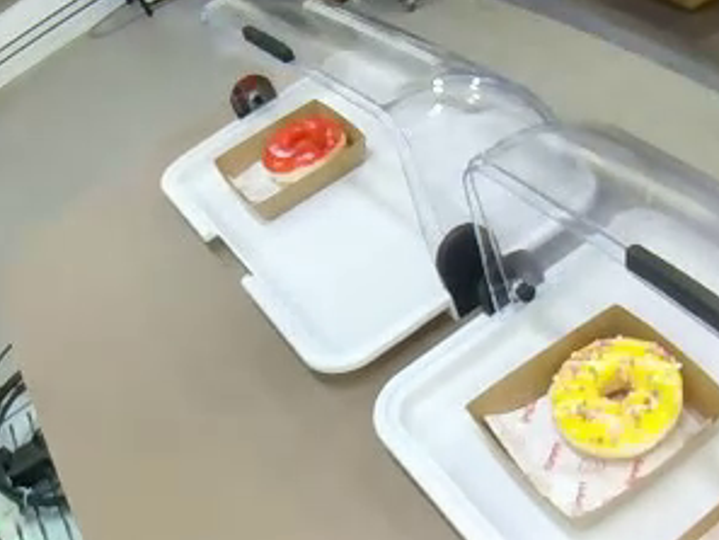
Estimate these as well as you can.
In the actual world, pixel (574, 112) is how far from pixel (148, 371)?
About 182 centimetres, straight-line.
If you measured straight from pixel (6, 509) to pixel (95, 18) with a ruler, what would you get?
About 366 centimetres apart.
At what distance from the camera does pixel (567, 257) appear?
73 centimetres, roughly.
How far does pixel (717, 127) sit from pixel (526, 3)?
Roughly 99 centimetres in a straight line.
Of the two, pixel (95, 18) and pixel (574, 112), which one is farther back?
I think pixel (95, 18).
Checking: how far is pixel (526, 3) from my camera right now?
291 centimetres.
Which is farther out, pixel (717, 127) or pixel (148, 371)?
It's pixel (717, 127).
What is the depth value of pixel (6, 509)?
94 centimetres.
